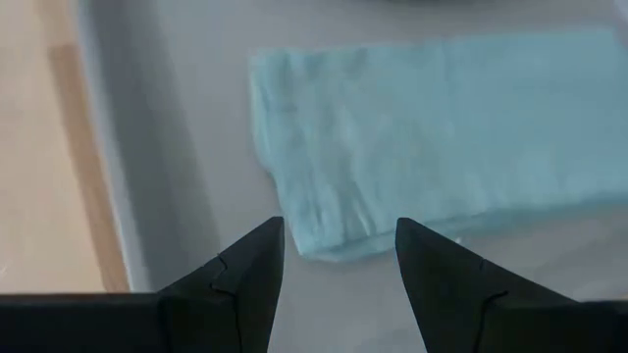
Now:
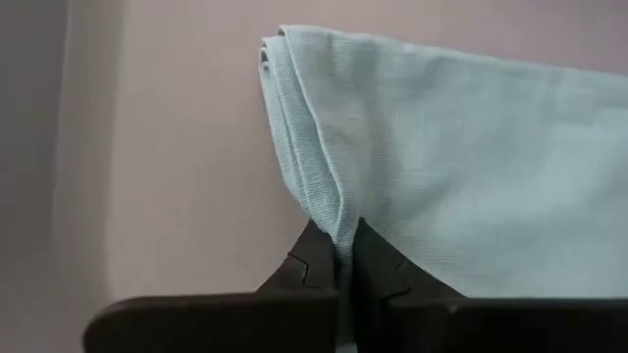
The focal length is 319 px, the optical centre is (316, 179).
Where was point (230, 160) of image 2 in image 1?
[226, 215]
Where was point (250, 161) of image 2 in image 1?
[240, 211]
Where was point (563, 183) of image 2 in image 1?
[471, 153]
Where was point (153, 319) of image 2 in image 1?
on the gripper
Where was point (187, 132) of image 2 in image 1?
[193, 206]
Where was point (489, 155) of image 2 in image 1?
[406, 152]
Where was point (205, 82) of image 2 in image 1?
[196, 170]
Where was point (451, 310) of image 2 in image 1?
on the gripper
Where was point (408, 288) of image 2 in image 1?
on the gripper
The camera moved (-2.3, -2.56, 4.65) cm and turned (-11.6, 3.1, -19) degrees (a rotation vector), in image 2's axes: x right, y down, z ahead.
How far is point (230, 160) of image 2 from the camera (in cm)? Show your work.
Match in image 1: (226, 215)
Lens distortion: small
Without the rotation = (226, 215) rotated by (11.6, -3.1, 19) degrees = (210, 116)
Shift in y = 116 - 160 = -44 px
Pixels from centre = 116 - 179 = -63 px
Depth = (focal length * move down - pixels from centre * move ahead) / shift = (319 * (-2.56) - (-63) * 4.65) / (-44) = (-816.64 - (-292.95)) / (-44) = -523.69 / (-44) = 11.9 cm
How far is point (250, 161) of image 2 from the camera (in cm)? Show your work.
Match in image 1: (240, 211)
Lens distortion: small
Without the rotation = (240, 211) rotated by (11.6, -3.1, 19) degrees = (225, 117)
Shift in y = 117 - 161 = -44 px
Pixels from centre = 117 - 179 = -62 px
Depth = (focal length * move down - pixels from centre * move ahead) / shift = (319 * (-2.56) - (-62) * 4.65) / (-44) = (-816.64 - (-288.3)) / (-44) = -528.34 / (-44) = 12.0 cm
